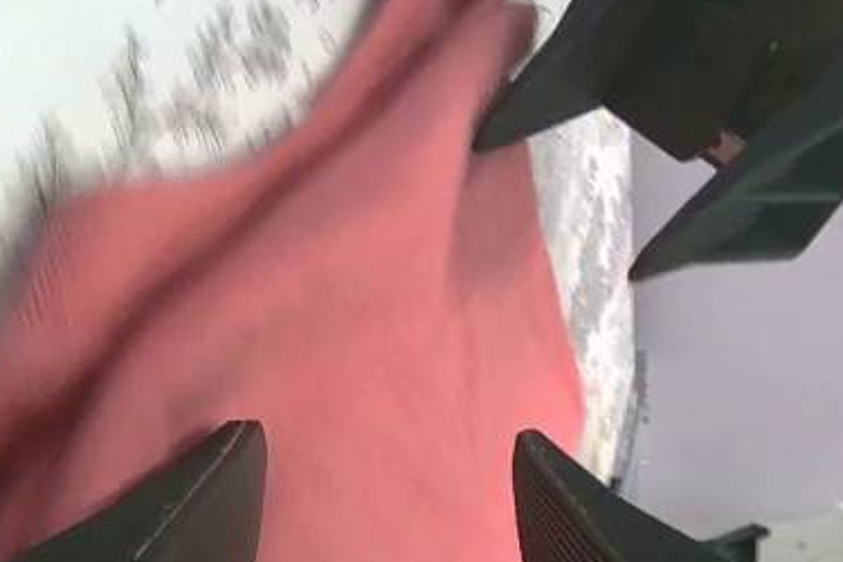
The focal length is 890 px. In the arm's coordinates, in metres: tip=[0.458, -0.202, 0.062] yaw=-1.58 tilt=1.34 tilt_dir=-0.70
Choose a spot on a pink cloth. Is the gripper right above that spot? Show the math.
Pink cloth: at (345, 291)
Spot straight below the gripper: (167, 427)
Offset right in the picture ≈ 0.044 m
Offset up in the picture ≈ 0.026 m
Picture right, in the arm's axes = (cos(yaw), sin(yaw)) = (cos(-1.58), sin(-1.58)) = (-0.009, -1.000)
Picture up, in the arm's axes = (-sin(yaw), cos(yaw)) = (1.000, -0.009)
Move = offset right × picture right + offset up × picture up = 0.044 × (-0.009, -1.000) + 0.026 × (1.000, -0.009) = (0.026, -0.044) m
Target = tip + move = (0.458, -0.202) + (0.026, -0.044) = (0.484, -0.246) m
Length of the move = √(0.026² + (-0.044)²) = 0.051 m
Lined up (within 0.02 m)? 0.051 ≥ 0.02, so no
